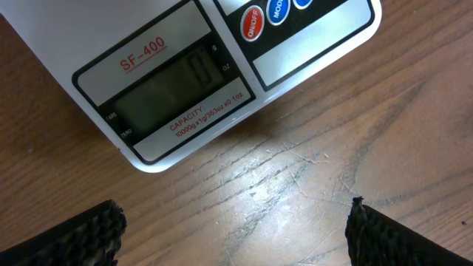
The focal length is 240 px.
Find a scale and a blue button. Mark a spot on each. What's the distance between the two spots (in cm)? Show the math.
Scale: at (170, 66), depth ≈ 11.3 cm
Blue button: at (273, 14), depth ≈ 11.3 cm
Difference across the image ≈ 5.5 cm
Depth difference = 11.3 - 11.3 = 0.0 cm
Distance = √(difference across the image² + depth difference²) = √(5.5² + 0.0²) = 5.5 cm
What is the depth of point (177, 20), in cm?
10.8
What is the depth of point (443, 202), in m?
0.170
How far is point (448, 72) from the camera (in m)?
0.149
